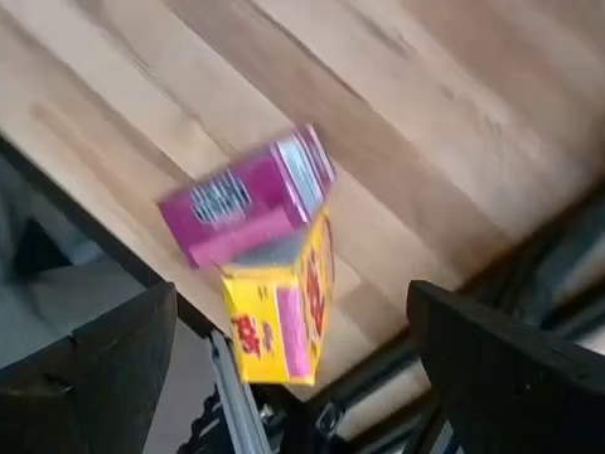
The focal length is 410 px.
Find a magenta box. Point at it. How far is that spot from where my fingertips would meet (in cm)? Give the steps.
Where the fingertips would meet: pixel (296, 297), depth ~ 10.9 cm
Magenta box: pixel (256, 201), depth ~ 19.3 cm
Forward = object depth - fingertip depth = 19.3 - 10.9 = 8.4 cm
Right of the fingertips ~ -1.1 cm
Down from the fingertips ~ -3.1 cm
Straight-line distance = sqrt(forward**2 + right**2 + down**2) = sqrt(8.4**2 + (-1.1)**2 + (-3.1)**2) = 9.0 cm
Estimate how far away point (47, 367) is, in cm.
6.2
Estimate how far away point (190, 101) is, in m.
0.314
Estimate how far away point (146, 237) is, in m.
0.366
